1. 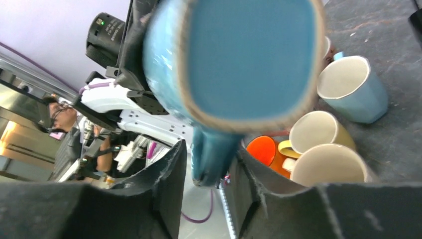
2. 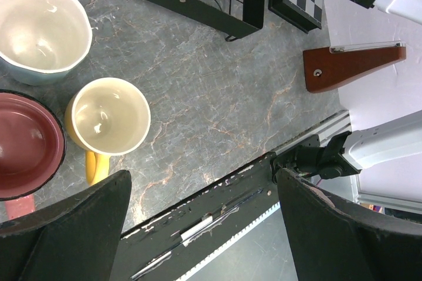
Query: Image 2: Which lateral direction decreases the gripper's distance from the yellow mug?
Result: left
